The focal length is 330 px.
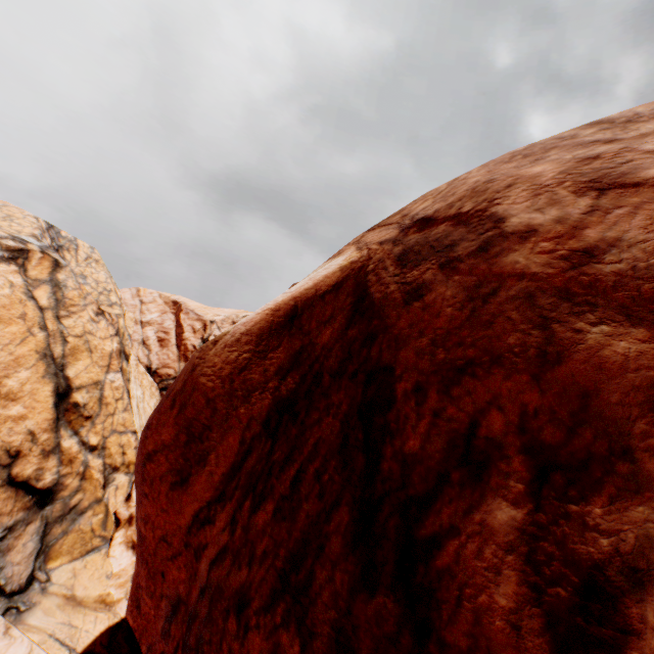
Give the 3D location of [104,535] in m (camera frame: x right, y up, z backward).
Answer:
(-13.02, -12.24, -19.16)

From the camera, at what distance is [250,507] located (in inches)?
105

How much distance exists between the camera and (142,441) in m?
3.34

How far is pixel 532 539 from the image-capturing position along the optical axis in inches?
57.6

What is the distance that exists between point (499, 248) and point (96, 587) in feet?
81.6

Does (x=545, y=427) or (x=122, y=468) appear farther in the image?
(x=122, y=468)

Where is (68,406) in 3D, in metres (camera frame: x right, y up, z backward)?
(-14.44, -4.43, -18.30)

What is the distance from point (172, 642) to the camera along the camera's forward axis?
3.37 m

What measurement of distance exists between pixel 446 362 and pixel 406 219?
1627 millimetres

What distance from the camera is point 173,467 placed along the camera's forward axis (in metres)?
3.17

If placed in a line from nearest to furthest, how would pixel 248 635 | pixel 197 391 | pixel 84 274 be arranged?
pixel 248 635 → pixel 197 391 → pixel 84 274

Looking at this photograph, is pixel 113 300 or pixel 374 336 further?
pixel 113 300

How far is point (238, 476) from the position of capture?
2.91 metres

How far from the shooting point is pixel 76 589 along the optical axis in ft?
55.3

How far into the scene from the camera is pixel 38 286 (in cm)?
1773

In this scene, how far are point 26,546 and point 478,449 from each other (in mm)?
23515

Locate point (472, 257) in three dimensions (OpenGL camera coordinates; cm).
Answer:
(92, 44, -206)

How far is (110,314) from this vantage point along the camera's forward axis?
74.7 feet

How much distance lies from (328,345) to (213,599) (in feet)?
7.53

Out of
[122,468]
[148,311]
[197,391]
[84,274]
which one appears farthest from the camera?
[148,311]

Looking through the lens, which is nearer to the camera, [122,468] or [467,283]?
[467,283]

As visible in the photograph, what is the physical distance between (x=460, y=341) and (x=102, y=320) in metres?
25.1

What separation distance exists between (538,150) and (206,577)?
5100 mm
